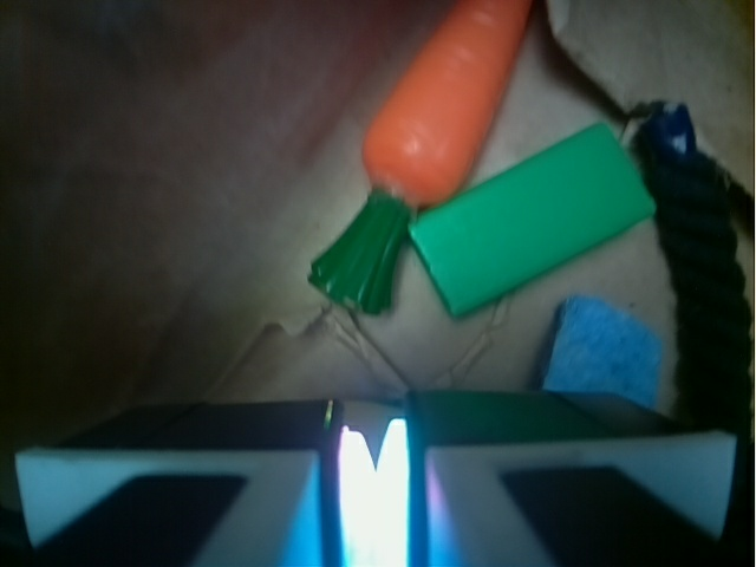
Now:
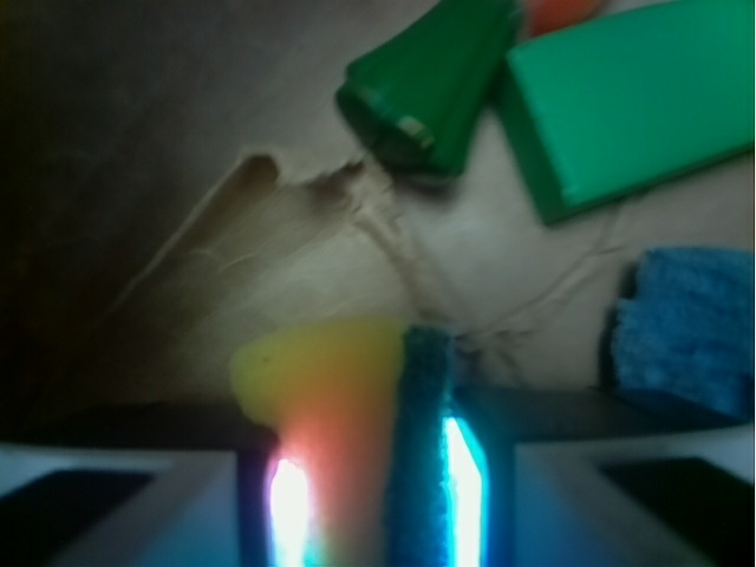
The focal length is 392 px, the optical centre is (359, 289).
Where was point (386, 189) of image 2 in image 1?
[347, 316]
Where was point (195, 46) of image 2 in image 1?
[217, 245]
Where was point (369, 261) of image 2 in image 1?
[345, 357]
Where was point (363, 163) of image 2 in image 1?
[331, 305]
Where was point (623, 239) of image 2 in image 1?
[505, 318]
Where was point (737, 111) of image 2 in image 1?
[562, 237]
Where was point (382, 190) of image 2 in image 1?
[345, 317]
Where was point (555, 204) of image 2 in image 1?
[450, 313]
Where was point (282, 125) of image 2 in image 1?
[278, 278]
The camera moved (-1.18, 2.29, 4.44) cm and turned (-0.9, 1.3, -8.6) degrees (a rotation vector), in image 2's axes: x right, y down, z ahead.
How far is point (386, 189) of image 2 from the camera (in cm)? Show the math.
Match in image 1: (347, 316)
Lens distortion: small
Corrected for the turn = (347, 316) rotated by (0.9, -1.3, 8.6) degrees = (335, 307)
Parallax in y = 307 - 189 = 118 px
Pixels from centre = 307 - 289 = 18 px
Depth = (focal length * move down - pixels from centre * move ahead) / parallax = (392 * 2.29 - 18 * 4.44) / 118 = (897.68 - 79.92) / 118 = 817.76 / 118 = 6.9 cm
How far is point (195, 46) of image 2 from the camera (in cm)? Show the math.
Match in image 1: (217, 245)
Lens distortion: too large to triangulate
Estimated depth ≈ 6.7 cm
